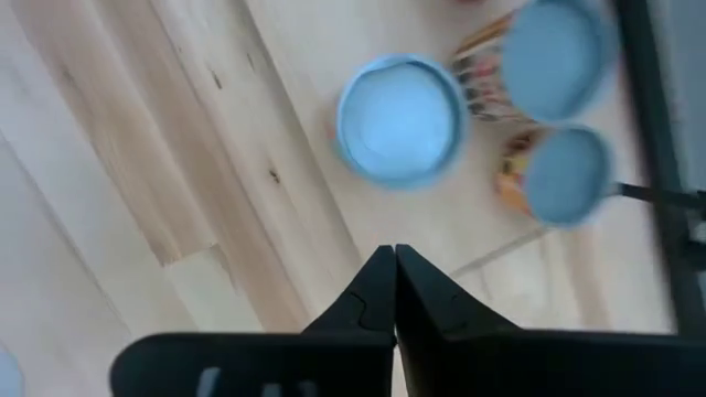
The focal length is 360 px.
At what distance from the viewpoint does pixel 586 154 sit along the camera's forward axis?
225 mm

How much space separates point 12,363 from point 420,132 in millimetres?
327

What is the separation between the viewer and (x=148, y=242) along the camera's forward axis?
25.9 cm

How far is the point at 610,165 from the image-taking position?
0.230m

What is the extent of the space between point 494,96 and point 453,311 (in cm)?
16.7

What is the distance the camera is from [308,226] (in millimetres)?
281

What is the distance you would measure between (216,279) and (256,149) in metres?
0.105

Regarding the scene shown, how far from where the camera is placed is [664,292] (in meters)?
0.360

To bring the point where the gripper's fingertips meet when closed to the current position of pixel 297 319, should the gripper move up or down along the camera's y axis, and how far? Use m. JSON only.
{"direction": "down", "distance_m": 0.078}

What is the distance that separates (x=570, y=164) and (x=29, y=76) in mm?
349

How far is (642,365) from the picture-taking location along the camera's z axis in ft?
0.111

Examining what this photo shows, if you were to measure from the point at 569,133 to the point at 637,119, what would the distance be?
149mm

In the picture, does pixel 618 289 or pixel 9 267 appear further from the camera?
pixel 618 289

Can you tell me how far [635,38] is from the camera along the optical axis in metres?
0.285

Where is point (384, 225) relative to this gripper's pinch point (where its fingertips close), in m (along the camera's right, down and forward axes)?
(0.008, -0.002, 0.136)

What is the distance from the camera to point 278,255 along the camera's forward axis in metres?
0.281

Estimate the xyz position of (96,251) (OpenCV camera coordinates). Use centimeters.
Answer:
(-18.7, 3.6, 25.3)

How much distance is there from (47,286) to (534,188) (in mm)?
339

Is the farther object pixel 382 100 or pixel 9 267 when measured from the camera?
pixel 9 267

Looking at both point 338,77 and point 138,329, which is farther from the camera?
point 138,329

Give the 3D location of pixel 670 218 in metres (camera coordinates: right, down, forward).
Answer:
(0.293, 0.016, 0.333)

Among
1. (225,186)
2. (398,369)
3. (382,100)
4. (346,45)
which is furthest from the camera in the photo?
(398,369)

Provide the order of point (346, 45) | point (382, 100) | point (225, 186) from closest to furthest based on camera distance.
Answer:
point (382, 100) → point (346, 45) → point (225, 186)

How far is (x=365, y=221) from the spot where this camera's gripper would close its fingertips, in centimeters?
13.3

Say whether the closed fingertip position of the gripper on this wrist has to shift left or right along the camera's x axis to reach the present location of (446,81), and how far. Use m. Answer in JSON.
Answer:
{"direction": "right", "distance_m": 0.033}

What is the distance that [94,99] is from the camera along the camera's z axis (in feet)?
0.773

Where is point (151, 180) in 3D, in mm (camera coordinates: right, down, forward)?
(-146, -15, 252)
